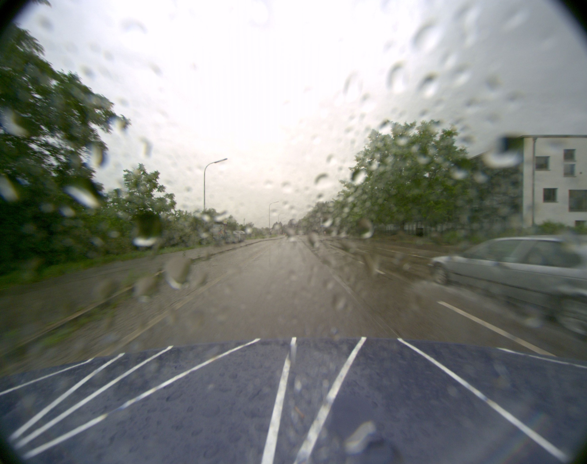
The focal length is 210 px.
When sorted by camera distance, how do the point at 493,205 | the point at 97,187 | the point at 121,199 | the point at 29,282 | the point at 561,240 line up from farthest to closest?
the point at 493,205, the point at 121,199, the point at 561,240, the point at 97,187, the point at 29,282

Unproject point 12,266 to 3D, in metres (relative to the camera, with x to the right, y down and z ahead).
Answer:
(-12.72, 1.46, 9.29)

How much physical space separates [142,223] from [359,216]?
32.1 metres

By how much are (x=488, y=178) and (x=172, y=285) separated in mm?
32055

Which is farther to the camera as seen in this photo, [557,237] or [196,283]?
[557,237]

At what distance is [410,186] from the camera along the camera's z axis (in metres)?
21.4

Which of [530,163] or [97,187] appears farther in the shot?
[530,163]

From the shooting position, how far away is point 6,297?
5022 mm

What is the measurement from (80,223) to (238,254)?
8453 millimetres

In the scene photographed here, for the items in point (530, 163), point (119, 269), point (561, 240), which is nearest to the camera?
point (119, 269)

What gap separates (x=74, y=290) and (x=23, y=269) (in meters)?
6.19

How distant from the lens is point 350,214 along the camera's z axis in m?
43.7

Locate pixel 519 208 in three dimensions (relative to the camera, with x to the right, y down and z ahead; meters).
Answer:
(21.94, -2.49, 20.13)

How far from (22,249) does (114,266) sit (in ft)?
11.3

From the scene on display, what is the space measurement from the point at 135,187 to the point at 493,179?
117 feet

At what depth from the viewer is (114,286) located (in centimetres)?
624

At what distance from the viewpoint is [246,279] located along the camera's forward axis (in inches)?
285

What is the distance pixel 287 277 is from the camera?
7.51 metres

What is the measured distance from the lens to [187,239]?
20.9 metres

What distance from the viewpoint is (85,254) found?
40.8 feet

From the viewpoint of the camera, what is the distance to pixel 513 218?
22420 mm

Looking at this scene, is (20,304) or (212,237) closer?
(20,304)

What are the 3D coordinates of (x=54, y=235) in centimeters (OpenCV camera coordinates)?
(-1232, 4, 1059)
